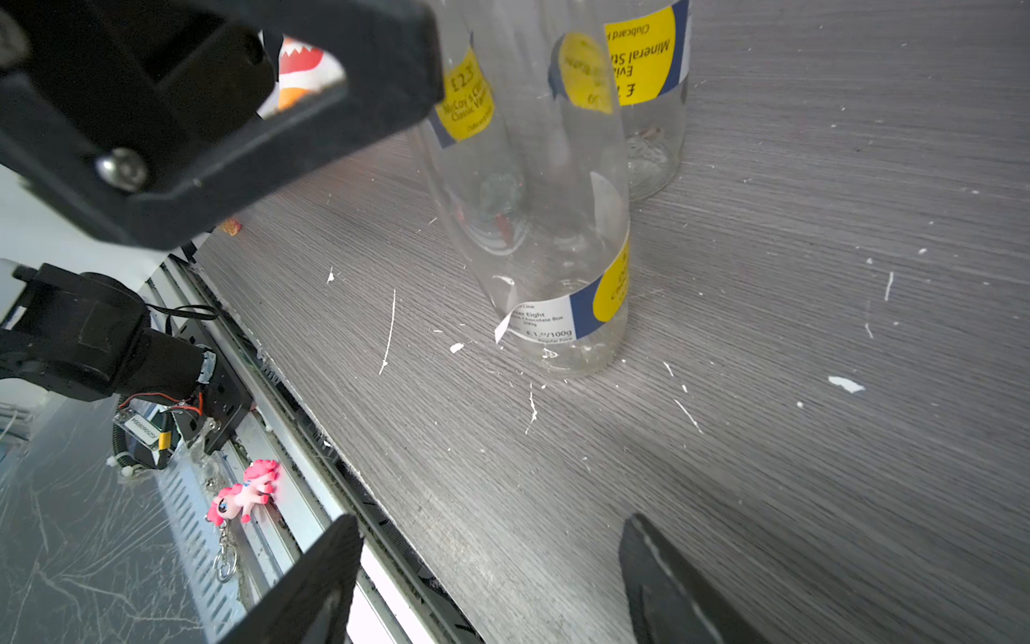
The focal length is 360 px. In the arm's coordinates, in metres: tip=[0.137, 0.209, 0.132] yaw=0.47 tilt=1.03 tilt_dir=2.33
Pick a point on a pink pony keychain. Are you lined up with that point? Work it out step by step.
Pink pony keychain: pixel (252, 492)
Going straight down, the gripper lands at: (593, 534)
Gap right in the image ≈ -0.260 m
Gap up in the image ≈ 0.024 m
Image right, in the arm's axes = (cos(yaw), sin(yaw)) = (cos(0.47), sin(0.47)) = (0.892, 0.453)
Image up, in the arm's axes = (-sin(yaw), cos(yaw)) = (-0.453, 0.892)
Move = gap right × image right + gap up × image up = -0.260 × (0.892, 0.453) + 0.024 × (-0.453, 0.892) = (-0.243, -0.096) m
New position = tip + move = (0.137, 0.209) + (-0.243, -0.096) = (-0.106, 0.113) m
Length of the move = √((-0.243)² + (-0.096)²) = 0.261 m
Lined up (within 0.02 m)? 0.261 ≥ 0.02, so no
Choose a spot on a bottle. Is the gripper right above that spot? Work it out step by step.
Bottle: pixel (645, 25)
Going straight down, the gripper lands at: (593, 534)
Gap right in the image ≈ 0.070 m
Gap up in the image ≈ 0.183 m
Image right, in the arm's axes = (cos(yaw), sin(yaw)) = (cos(0.47), sin(0.47)) = (0.892, 0.453)
Image up, in the arm's axes = (-sin(yaw), cos(yaw)) = (-0.453, 0.892)
Move = gap right × image right + gap up × image up = 0.070 × (0.892, 0.453) + 0.183 × (-0.453, 0.892) = (-0.020, 0.195) m
New position = tip + move = (0.137, 0.209) + (-0.020, 0.195) = (0.117, 0.404) m
Length of the move = √((-0.020)² + 0.195²) = 0.196 m
Lined up (within 0.02 m)? 0.196 ≥ 0.02, so no
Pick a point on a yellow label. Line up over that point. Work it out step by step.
Yellow label: pixel (613, 287)
Going straight down, the gripper lands at: (593, 534)
Gap right in the image ≈ 0.036 m
Gap up in the image ≈ 0.086 m
Image right, in the arm's axes = (cos(yaw), sin(yaw)) = (cos(0.47), sin(0.47)) = (0.892, 0.453)
Image up, in the arm's axes = (-sin(yaw), cos(yaw)) = (-0.453, 0.892)
Move = gap right × image right + gap up × image up = 0.036 × (0.892, 0.453) + 0.086 × (-0.453, 0.892) = (-0.007, 0.093) m
New position = tip + move = (0.137, 0.209) + (-0.007, 0.093) = (0.130, 0.302) m
Length of the move = √((-0.007)² + 0.093²) = 0.093 m
Already lined up (within 0.02 m)? 0.093 ≥ 0.02, so no
